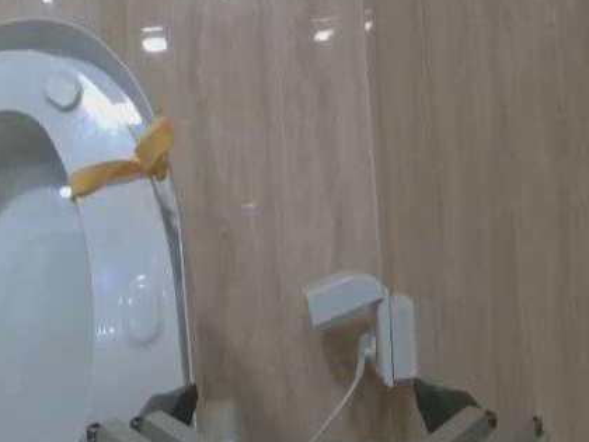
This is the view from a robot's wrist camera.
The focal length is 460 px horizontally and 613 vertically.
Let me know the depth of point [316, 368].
739 mm
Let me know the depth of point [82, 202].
442 mm
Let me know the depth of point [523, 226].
417 mm
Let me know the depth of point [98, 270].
421 mm
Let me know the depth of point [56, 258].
492 mm
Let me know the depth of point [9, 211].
498 mm
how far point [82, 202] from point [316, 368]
432 mm
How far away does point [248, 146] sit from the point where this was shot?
772 mm
